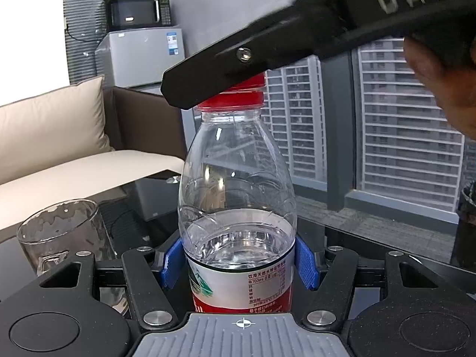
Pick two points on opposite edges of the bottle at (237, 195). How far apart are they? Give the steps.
Actual span ~ 5.2 cm
Endpoints: (178, 200), (293, 191)
Span in the image = sqrt((293 - 178)**2 + (200 - 191)**2) = 115 px
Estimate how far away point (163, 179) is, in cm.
57.0
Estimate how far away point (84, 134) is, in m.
1.15
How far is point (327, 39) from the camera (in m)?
0.07
